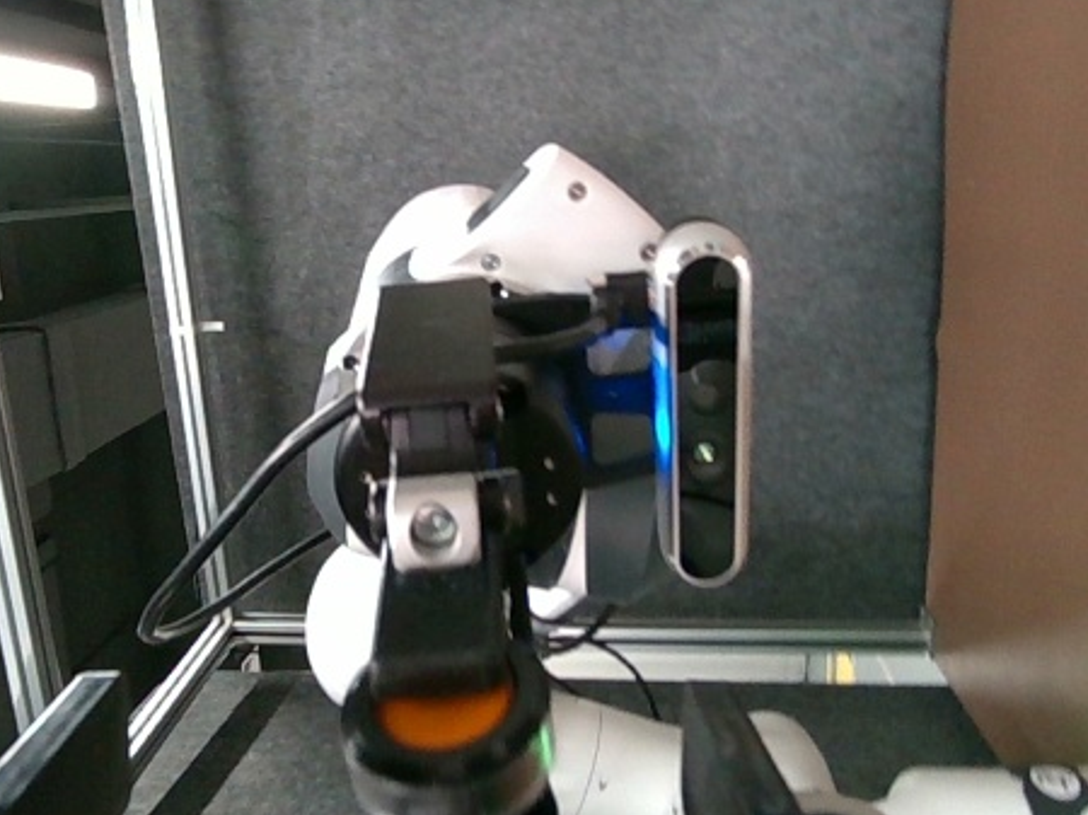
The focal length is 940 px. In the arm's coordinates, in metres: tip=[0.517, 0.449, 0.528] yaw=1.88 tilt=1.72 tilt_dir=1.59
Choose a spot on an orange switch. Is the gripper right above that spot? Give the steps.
Orange switch: at (453, 731)
Where the gripper would land: right of the picture
Offset right in the picture ≈ 0.012 m (as if seen from straight overhead; perspective puts the point's pixel left of the landing spot)
Offset up in the picture ≈ 0.008 m
Picture right, in the arm's axes = (cos(yaw), sin(yaw)) = (cos(1.88), sin(1.88)) = (-0.304, 0.953)
Picture up, in the arm's axes = (-sin(yaw), cos(yaw)) = (-0.953, -0.304)
Move = offset right × picture right + offset up × picture up = 0.012 × (-0.304, 0.953) + 0.008 × (-0.953, -0.304) = (-0.011, 0.009) m
New position = tip + move = (0.517, 0.449) + (-0.011, 0.009) = (0.506, 0.458) m
Length of the move = √((-0.011)² + 0.009²) = 0.014 m
Lined up (within 0.02 m)? 0.014 < 0.02, so yes
